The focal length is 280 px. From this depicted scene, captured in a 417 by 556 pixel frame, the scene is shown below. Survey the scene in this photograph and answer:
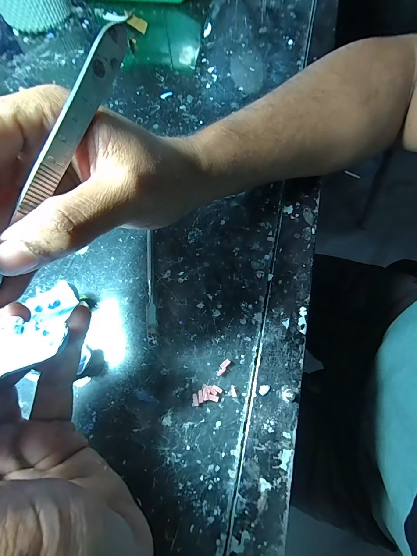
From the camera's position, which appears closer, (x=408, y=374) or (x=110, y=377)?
(x=110, y=377)

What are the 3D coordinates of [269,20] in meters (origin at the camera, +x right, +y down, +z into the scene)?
(0.081, -0.337, 0.357)

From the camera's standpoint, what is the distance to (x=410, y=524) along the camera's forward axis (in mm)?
221

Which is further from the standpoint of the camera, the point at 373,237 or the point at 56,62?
the point at 373,237

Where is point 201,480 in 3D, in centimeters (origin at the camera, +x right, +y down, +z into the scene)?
(-0.4, 12.6, 17.2)

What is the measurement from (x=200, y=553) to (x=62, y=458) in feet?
0.33

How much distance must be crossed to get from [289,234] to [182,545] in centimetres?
22.5

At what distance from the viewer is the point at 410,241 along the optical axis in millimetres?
1061

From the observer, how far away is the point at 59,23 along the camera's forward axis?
0.38 m

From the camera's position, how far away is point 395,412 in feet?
0.88

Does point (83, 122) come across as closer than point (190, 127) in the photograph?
Yes

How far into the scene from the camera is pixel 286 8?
367 mm

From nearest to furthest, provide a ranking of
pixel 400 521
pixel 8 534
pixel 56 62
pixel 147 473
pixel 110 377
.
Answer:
1. pixel 8 534
2. pixel 147 473
3. pixel 110 377
4. pixel 400 521
5. pixel 56 62

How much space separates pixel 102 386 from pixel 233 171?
0.18m

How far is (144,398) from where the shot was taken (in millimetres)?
194

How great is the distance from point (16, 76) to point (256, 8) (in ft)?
1.07

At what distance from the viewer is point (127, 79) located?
32.8cm

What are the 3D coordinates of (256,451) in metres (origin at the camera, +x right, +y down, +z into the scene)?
(0.032, 0.112, 0.178)

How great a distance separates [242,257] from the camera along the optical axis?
229mm

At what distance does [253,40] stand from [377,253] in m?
1.00

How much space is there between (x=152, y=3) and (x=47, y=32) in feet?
0.48

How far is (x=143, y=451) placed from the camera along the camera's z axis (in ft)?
0.59

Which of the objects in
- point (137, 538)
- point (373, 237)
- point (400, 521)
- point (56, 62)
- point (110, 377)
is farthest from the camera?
point (373, 237)
